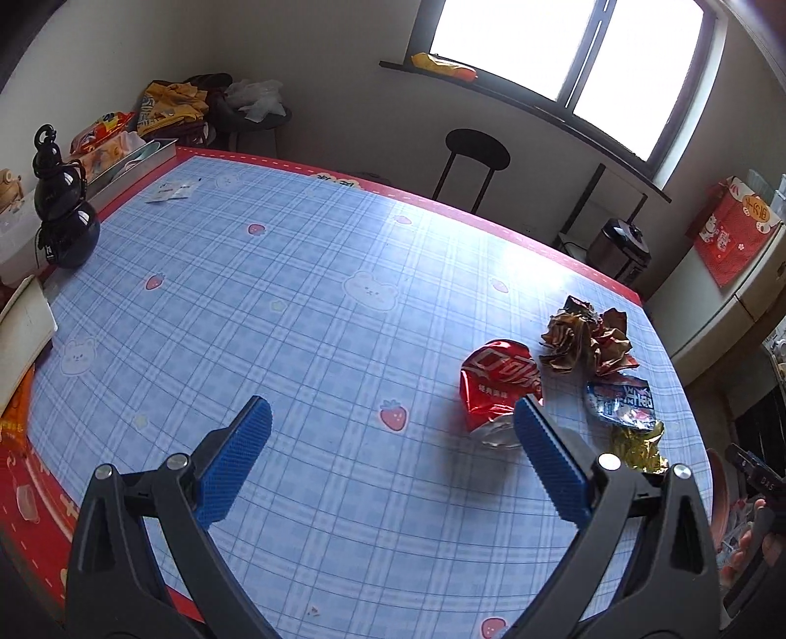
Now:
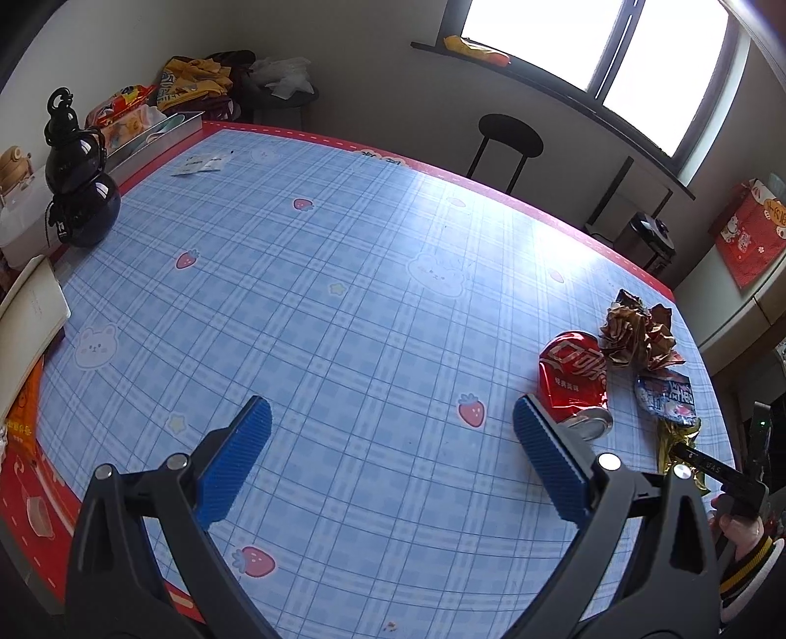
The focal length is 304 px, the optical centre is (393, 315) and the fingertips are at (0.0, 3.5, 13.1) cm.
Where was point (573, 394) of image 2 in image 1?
[500, 401]
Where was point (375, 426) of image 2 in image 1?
[300, 426]
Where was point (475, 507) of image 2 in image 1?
[394, 505]
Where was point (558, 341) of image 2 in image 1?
[482, 349]
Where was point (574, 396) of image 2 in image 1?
[501, 403]
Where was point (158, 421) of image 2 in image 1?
[127, 419]
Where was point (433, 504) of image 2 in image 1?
[351, 499]
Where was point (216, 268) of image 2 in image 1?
[178, 288]
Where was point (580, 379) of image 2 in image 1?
[509, 386]
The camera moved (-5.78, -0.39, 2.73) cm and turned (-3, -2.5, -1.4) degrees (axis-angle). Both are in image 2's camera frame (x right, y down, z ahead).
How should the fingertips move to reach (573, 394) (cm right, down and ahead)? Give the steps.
Match in image 1: (500, 401)
Lens distortion: too large to triangulate
Depth by eye ~ 24.3 cm
Right of the camera ~ 17.1 cm
Down from the camera ~ 7.5 cm
From the fingertips = (right, down, depth) - fingertips = (17.1, 7.5, 24.3) - (0.0, 3.5, 13.1) = (17.1, 4.0, 11.2) cm
Between the fingers? no
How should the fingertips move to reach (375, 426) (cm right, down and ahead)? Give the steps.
Match in image 1: (300, 426)
Lens distortion: too large to triangulate
Depth by eye ~ 22.2 cm
Right of the camera ~ -1.4 cm
Down from the camera ~ 8.5 cm
From the fingertips = (right, down, depth) - fingertips = (-1.4, 8.5, 22.2) - (0.0, 3.5, 13.1) = (-1.4, 5.0, 9.1) cm
Between the fingers? no
